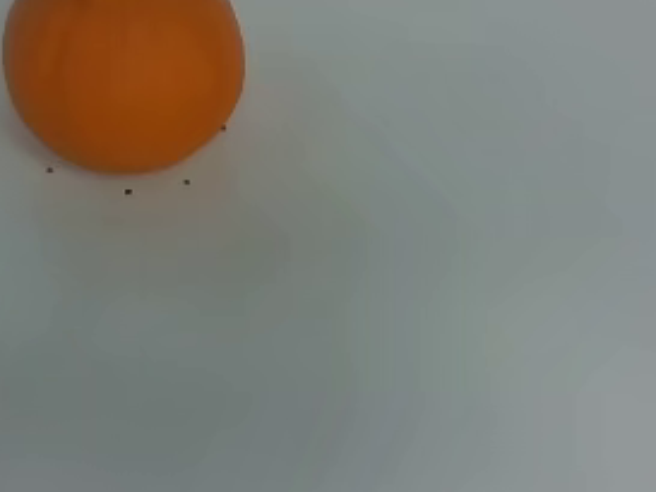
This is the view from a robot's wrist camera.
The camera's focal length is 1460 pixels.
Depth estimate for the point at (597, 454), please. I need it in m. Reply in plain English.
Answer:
The estimated depth of the point at (597, 454) from the camera is 0.413 m.
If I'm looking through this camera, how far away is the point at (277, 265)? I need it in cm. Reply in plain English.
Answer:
The point at (277, 265) sits 44.3 cm from the camera.
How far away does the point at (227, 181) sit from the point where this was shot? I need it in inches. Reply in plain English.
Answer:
The point at (227, 181) appears at a camera distance of 18.2 in.
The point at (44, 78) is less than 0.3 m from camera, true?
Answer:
no
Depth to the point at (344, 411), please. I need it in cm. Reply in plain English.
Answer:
The point at (344, 411) has a depth from the camera of 41.4 cm.
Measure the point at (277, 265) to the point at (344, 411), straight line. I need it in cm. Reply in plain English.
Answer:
Taking depth into account, the point at (277, 265) and the point at (344, 411) are 5.4 cm apart.
